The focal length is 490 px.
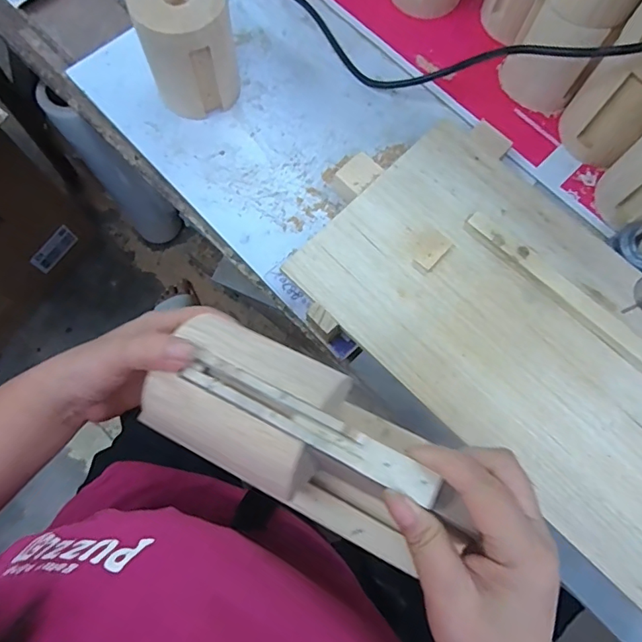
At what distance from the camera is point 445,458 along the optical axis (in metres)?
0.233

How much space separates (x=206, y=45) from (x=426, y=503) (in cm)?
38.7

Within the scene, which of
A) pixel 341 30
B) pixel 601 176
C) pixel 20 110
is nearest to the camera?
pixel 601 176

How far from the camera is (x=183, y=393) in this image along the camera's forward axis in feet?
0.894

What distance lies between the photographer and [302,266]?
40.4 centimetres

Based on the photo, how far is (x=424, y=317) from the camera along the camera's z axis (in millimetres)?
391

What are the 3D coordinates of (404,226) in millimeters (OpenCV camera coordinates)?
(72, -80, 415)

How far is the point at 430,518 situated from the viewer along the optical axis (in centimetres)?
23.2

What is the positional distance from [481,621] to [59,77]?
607 millimetres

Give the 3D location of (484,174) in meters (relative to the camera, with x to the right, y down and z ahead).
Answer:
(0.144, -0.130, 0.430)

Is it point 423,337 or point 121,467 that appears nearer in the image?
point 423,337

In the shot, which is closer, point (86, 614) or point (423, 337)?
point (86, 614)

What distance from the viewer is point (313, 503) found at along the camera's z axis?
0.998 ft

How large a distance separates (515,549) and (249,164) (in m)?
0.387

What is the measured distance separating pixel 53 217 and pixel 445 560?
1.048 meters

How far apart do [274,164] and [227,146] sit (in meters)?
0.049

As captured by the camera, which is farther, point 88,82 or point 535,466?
point 88,82

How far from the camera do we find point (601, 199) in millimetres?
455

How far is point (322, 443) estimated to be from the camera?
0.812ft

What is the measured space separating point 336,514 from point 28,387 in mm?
203

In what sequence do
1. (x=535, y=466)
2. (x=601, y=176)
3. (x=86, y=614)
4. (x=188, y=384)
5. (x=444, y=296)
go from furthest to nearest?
(x=601, y=176), (x=444, y=296), (x=535, y=466), (x=188, y=384), (x=86, y=614)

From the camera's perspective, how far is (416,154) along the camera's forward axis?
43.7 centimetres

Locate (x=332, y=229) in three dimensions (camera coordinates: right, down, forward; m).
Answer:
(0.010, -0.078, 0.415)
